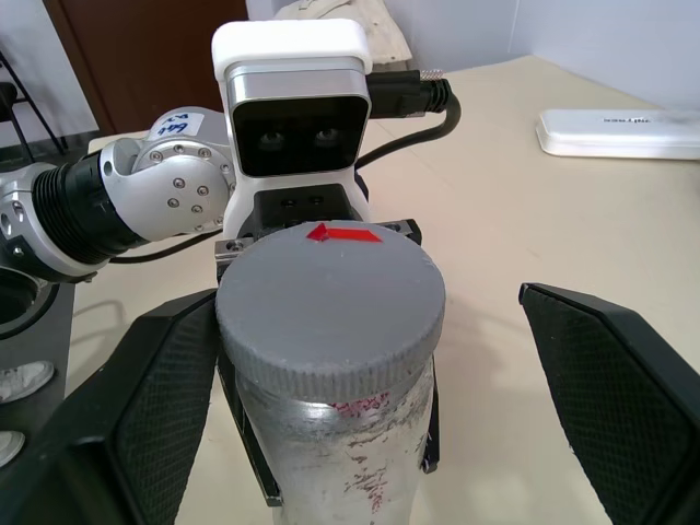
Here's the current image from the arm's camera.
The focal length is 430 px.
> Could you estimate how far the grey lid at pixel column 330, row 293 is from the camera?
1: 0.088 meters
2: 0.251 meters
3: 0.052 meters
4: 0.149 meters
1
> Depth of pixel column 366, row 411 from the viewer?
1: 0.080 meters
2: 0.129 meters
1
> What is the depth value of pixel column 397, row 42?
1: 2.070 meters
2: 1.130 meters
2
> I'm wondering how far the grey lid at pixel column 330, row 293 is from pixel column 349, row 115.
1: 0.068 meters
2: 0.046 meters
1
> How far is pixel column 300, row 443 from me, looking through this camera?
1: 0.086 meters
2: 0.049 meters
1
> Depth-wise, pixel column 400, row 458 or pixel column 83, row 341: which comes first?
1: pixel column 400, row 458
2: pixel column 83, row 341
1
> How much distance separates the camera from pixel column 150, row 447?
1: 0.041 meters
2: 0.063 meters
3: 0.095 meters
2
